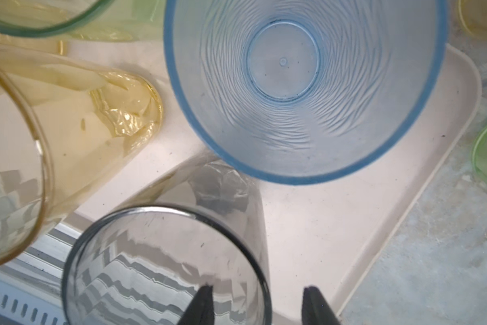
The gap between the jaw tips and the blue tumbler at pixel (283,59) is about 17cm.
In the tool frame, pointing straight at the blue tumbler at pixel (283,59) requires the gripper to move up.
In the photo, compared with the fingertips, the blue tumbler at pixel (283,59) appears higher.
